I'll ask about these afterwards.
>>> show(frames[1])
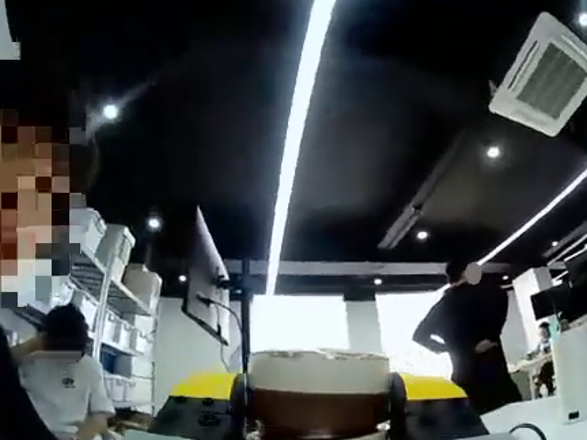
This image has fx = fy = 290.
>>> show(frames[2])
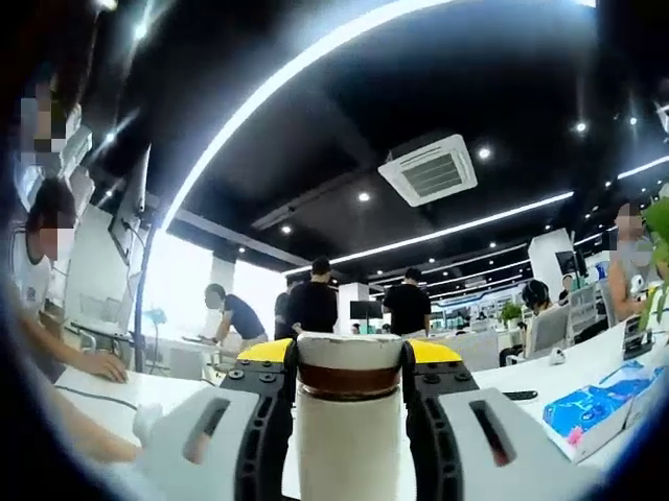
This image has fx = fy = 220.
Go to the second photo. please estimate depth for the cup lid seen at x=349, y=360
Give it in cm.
about 9 centimeters

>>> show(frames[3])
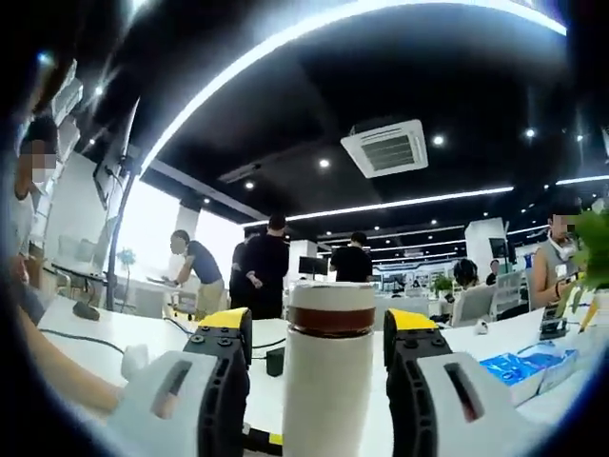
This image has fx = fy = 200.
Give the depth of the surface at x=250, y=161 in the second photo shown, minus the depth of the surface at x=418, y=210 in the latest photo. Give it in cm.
-196 centimeters

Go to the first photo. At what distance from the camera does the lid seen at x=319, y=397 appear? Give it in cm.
about 8 centimeters

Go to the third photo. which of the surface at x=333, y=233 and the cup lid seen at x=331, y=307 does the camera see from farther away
the surface at x=333, y=233

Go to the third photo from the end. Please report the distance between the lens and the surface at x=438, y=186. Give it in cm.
about 295 centimeters

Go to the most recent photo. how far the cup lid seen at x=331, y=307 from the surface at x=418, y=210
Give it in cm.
about 494 centimeters

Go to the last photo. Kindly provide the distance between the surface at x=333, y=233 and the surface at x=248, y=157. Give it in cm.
about 365 centimeters

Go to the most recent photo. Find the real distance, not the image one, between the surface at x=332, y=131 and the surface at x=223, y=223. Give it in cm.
about 377 centimeters

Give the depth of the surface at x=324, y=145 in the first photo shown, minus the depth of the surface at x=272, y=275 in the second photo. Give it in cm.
-263 centimeters

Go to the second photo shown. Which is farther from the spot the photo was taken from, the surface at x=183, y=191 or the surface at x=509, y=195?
the surface at x=509, y=195

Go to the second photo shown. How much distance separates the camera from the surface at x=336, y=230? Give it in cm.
about 396 centimeters

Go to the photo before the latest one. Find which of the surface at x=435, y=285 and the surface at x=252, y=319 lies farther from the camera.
the surface at x=435, y=285

